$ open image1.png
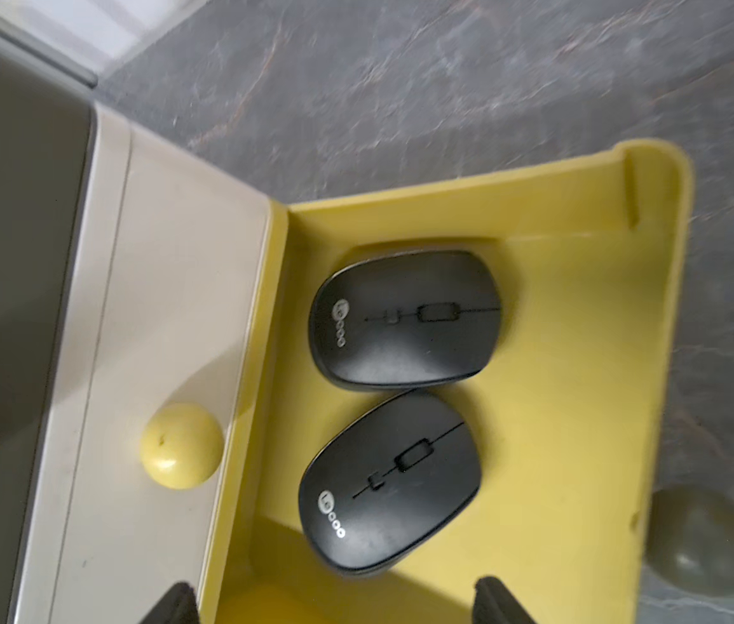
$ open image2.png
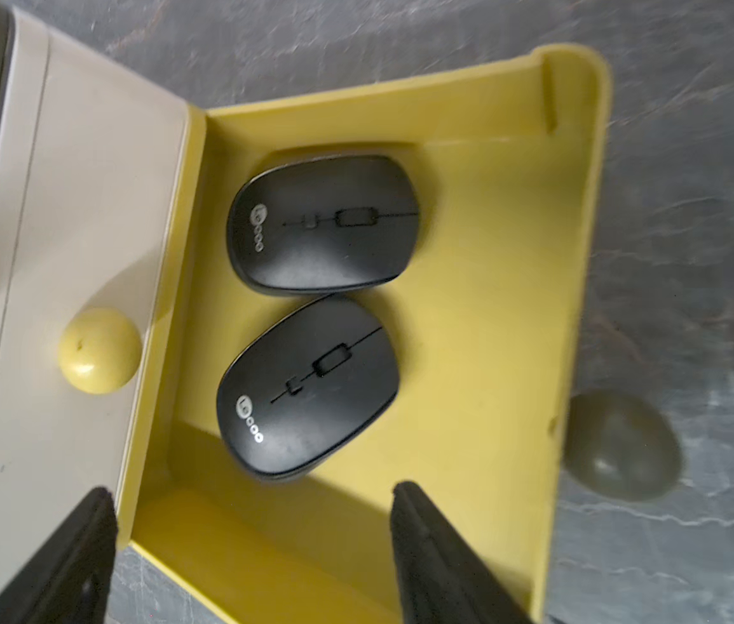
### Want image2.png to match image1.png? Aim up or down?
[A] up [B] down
[A]

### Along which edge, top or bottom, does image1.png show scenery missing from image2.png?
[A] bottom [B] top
[B]

